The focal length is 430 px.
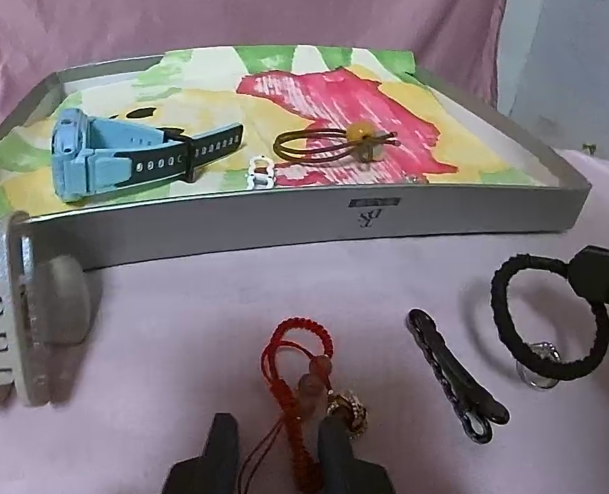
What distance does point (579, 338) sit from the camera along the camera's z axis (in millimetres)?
174

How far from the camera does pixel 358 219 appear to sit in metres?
0.187

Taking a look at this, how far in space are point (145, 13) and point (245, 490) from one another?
3.084 ft

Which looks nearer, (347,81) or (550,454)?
(550,454)

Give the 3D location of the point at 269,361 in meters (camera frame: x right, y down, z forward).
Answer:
(-0.012, 0.039, 0.142)

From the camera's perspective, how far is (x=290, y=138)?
0.909ft

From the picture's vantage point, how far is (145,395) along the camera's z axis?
0.409ft

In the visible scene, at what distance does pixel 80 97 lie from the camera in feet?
1.023

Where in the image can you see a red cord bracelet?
(302, 386)

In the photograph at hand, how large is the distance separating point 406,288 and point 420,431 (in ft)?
0.223

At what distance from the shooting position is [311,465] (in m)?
0.113

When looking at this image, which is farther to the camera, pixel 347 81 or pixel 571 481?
pixel 347 81

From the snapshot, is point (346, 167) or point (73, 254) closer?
point (73, 254)

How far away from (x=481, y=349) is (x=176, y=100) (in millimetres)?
284

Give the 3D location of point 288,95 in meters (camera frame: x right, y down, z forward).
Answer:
(-0.012, -0.128, 0.344)

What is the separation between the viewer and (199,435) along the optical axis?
0.117m

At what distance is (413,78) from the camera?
401 millimetres

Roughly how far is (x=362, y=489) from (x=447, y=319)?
0.350ft
